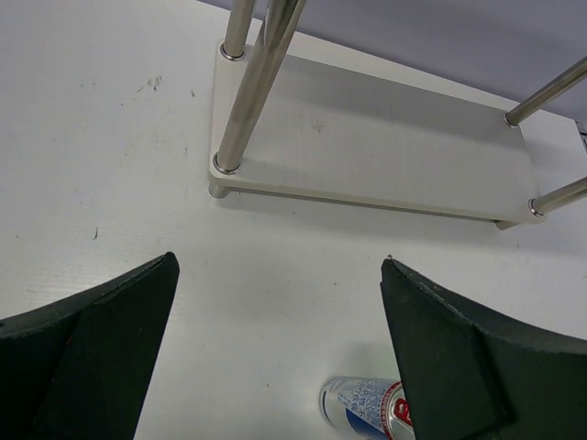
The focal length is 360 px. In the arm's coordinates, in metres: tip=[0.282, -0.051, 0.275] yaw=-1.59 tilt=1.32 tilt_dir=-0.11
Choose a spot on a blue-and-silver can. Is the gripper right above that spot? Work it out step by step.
Blue-and-silver can: at (365, 407)
Going straight down, the gripper lands at: (201, 336)
Gap right in the picture: about 0.135 m
Gap up in the picture: about -0.062 m
Picture right, in the arm's axes = (cos(yaw), sin(yaw)) = (cos(-1.59), sin(-1.59)) = (-0.019, -1.000)
Picture up, in the arm's axes = (-sin(yaw), cos(yaw)) = (1.000, -0.019)
Move = gap right * picture right + gap up * picture up = 0.135 * (-0.019, -1.000) + (-0.062) * (1.000, -0.019) = (-0.065, -0.134) m
Goal = tip + move = (0.282, -0.051) + (-0.065, -0.134) = (0.217, -0.185) m
Length of the move = sqrt((-0.065)^2 + (-0.134)^2) = 0.149 m
Lined up (within 0.02 m)? 0.149 >= 0.02, so no
